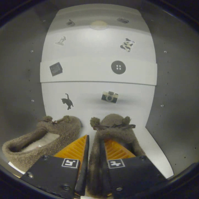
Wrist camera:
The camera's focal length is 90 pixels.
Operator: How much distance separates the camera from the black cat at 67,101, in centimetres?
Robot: ~25.3 centimetres
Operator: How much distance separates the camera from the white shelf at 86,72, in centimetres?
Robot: ~22.7 centimetres
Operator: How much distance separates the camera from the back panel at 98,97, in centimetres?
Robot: ~24.7 centimetres
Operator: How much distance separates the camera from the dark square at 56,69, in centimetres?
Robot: ~22.4 centimetres
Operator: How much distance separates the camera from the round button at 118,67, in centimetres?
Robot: ~22.2 centimetres
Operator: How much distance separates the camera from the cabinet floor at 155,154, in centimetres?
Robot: ~14.4 centimetres
